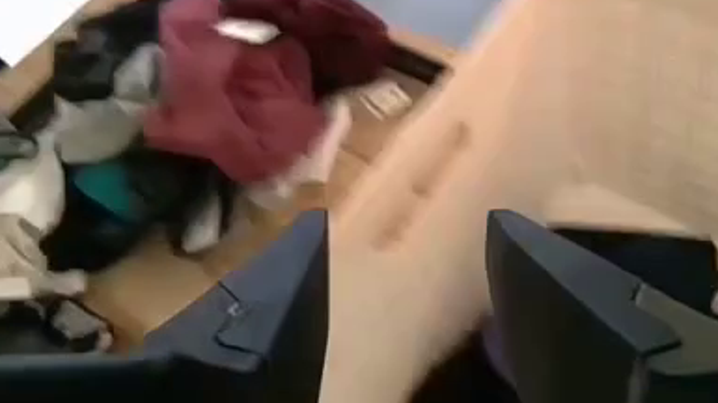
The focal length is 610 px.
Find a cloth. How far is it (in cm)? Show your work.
Pixel: (237, 116)
Edge pixels: (165, 58), (323, 121)
Span in pixels = √((323 - 165)² + (121 - 58)²) = 170 px
Real span ≈ 14.5 cm
Depth = focal length × real span / span in pixels = 610 × 14.5 / 170 = 52.0 cm
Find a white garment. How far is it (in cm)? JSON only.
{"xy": [2, 215], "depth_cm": 58.5}
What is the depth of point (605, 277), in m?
0.077
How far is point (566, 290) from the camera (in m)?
0.073
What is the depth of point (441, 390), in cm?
38.5
